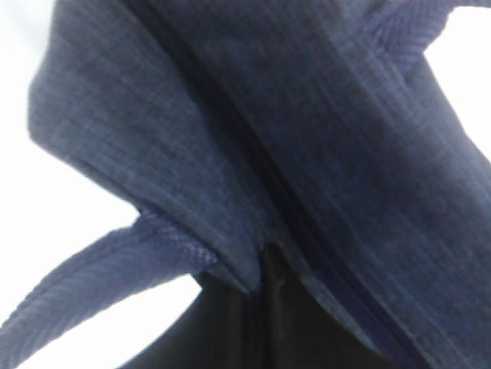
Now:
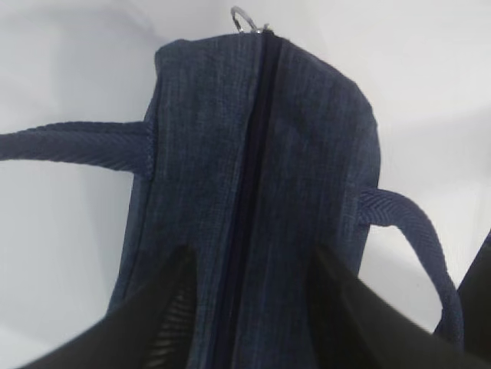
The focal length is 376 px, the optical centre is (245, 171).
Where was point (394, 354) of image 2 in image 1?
on the gripper
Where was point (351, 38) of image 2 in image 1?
out of view
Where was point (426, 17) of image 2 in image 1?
out of view
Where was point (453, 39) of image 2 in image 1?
out of view
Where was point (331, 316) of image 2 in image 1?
on the gripper
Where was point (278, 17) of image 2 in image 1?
out of view
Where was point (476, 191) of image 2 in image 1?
out of view
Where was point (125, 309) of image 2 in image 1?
on the gripper
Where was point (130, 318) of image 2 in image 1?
on the gripper
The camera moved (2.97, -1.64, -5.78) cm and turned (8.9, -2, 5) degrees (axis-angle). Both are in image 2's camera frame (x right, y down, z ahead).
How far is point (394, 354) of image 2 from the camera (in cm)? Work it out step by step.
Same point in image 1: it moves with the camera, so can't triangulate
Depth ≈ 6.4 cm
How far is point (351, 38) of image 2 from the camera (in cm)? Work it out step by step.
Same point in image 1: out of view, so can't triangulate
Depth ≈ 32.1 cm
